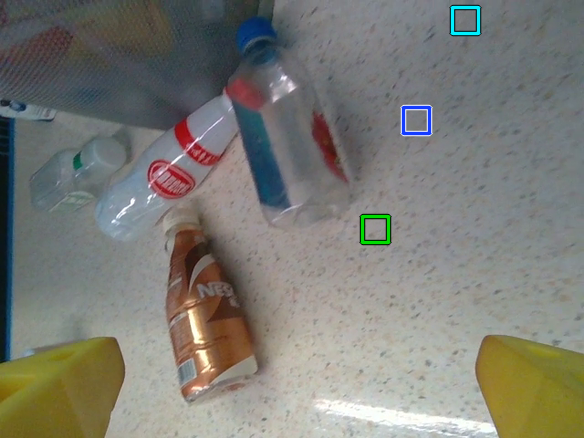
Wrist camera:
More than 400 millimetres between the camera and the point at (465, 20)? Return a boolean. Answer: false
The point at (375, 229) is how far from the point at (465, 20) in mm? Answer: 138 millimetres
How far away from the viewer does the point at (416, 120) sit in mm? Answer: 228 millimetres
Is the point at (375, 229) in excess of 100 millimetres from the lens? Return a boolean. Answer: true
